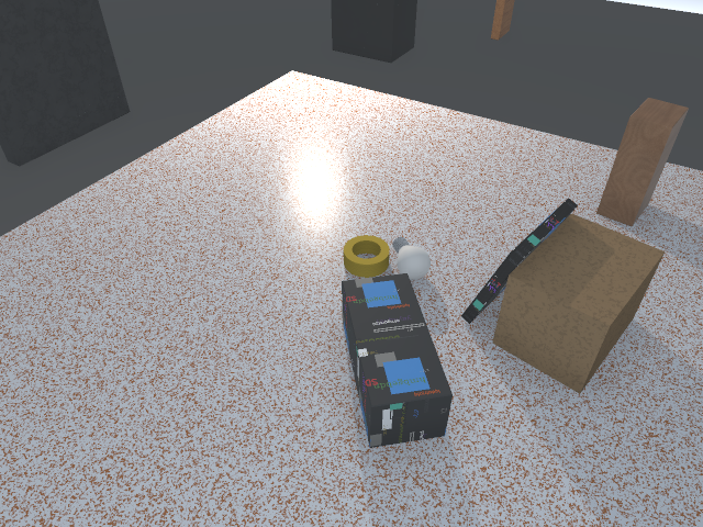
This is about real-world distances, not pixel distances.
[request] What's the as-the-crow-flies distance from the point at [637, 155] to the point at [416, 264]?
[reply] 28.7 cm
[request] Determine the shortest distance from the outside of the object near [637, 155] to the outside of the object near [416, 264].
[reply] 24.8 cm
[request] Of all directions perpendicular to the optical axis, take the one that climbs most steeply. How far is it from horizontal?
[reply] 49 deg
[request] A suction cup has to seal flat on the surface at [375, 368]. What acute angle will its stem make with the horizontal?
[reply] 90 deg
